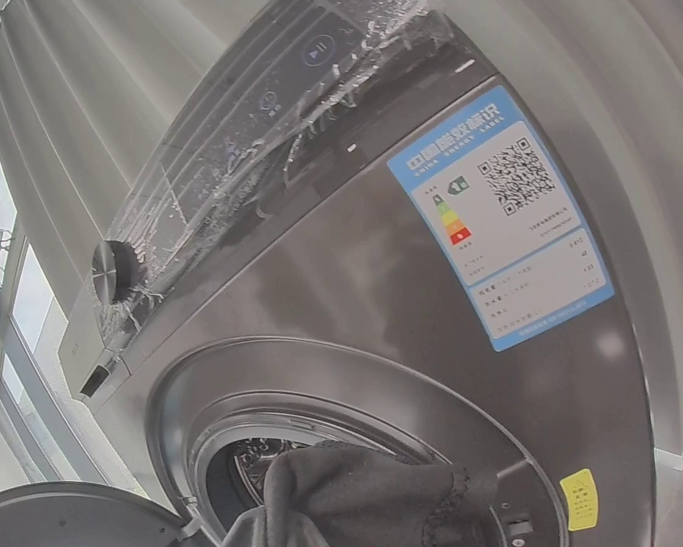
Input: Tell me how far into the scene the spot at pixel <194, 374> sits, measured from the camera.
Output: roughly 24.6 centimetres
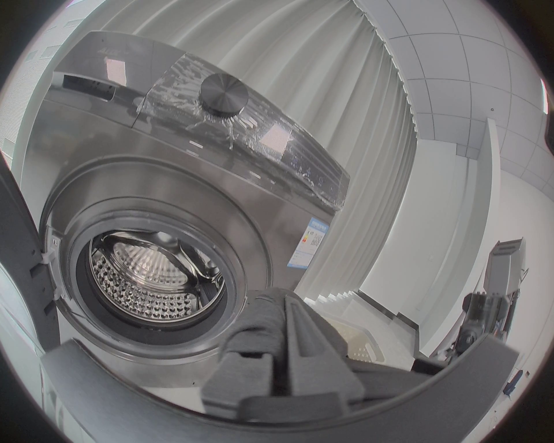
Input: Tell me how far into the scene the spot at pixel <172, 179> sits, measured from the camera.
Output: roughly 15.9 centimetres
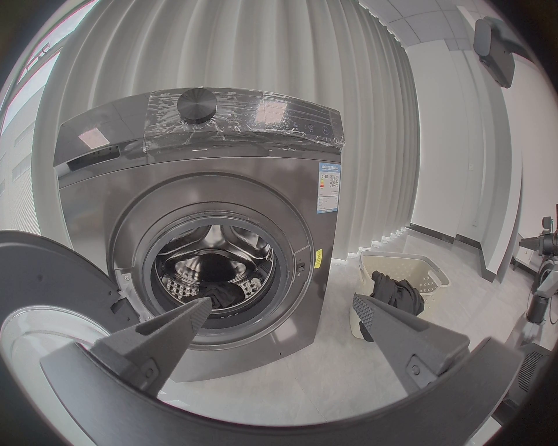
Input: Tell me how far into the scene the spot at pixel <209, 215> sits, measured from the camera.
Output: roughly 24.2 centimetres
